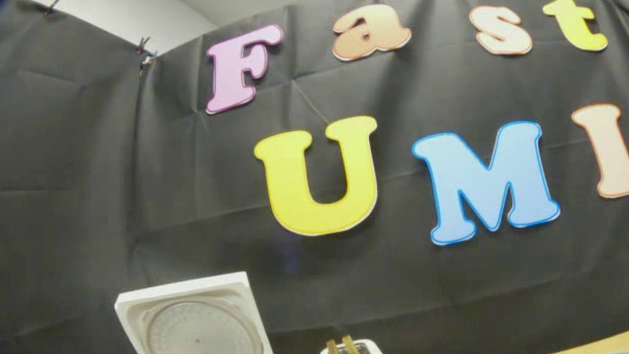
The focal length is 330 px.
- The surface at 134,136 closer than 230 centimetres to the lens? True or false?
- True
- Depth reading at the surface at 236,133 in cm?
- 103 centimetres
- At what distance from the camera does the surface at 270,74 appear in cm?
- 105 centimetres
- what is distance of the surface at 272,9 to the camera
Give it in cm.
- 115 centimetres
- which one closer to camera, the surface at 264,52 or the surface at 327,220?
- The surface at 327,220
